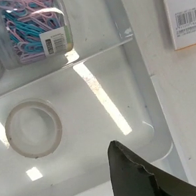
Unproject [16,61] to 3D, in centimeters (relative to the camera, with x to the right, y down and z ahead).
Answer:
(-5.9, -2.7, 18.6)

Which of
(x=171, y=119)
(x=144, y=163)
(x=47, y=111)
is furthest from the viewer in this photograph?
(x=171, y=119)

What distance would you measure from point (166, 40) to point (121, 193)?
0.18 meters

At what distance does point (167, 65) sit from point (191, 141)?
3.20 inches

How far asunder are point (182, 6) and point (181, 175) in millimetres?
148

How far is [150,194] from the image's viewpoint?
0.08 m

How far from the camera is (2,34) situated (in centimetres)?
17.4

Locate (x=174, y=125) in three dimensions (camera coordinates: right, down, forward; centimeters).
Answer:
(7.5, 2.7, 26.9)

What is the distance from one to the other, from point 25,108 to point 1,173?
0.07 metres

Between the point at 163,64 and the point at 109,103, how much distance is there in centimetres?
6.3

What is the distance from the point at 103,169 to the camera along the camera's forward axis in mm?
245

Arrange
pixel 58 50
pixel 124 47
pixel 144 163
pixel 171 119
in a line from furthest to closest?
pixel 171 119 → pixel 124 47 → pixel 58 50 → pixel 144 163

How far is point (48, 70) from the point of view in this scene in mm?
234

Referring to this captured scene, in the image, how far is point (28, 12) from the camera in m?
0.18

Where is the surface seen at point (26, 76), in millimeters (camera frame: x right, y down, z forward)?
(-65, -19, 231)

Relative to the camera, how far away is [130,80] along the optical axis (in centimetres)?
24.9

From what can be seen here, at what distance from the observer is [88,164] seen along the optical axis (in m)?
0.25

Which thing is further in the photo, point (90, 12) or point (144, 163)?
point (90, 12)

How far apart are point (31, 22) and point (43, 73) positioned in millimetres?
62

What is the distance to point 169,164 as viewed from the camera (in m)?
0.25

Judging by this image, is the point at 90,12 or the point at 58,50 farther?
the point at 90,12

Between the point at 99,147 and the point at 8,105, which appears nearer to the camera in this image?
the point at 8,105

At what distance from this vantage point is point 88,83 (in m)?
0.24
